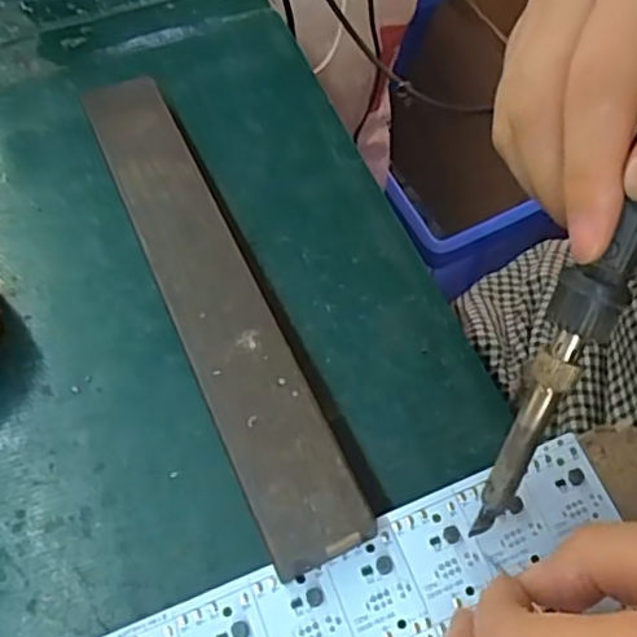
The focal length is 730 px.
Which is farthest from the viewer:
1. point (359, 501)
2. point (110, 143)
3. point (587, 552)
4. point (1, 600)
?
point (110, 143)

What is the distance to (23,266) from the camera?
0.286m

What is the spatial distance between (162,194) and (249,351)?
0.077 metres

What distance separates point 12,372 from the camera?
26.6 cm

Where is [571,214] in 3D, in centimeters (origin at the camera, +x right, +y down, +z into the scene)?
(6.4, -2.6, 17.6)

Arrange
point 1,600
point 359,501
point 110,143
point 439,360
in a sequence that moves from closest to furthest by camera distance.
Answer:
1. point 359,501
2. point 1,600
3. point 439,360
4. point 110,143

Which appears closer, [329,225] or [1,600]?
[1,600]

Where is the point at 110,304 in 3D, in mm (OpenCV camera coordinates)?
(-74, -5, 279)

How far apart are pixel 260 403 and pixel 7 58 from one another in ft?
0.705

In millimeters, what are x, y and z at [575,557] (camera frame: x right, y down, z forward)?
(65, 59, 176)

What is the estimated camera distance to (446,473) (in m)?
0.238

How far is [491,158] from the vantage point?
102.2 centimetres

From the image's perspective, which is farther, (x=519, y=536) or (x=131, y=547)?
(x=131, y=547)

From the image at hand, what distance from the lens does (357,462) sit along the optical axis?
243 mm

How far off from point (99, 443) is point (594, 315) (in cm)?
16.4

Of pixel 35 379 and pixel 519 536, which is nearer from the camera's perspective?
pixel 519 536

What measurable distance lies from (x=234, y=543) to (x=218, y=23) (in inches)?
9.23

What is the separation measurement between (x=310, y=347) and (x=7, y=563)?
114mm

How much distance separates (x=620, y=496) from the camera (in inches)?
8.76

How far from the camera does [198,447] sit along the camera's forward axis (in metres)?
0.249

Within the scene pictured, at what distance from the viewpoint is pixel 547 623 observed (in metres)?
0.149

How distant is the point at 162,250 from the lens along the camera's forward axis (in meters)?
0.260
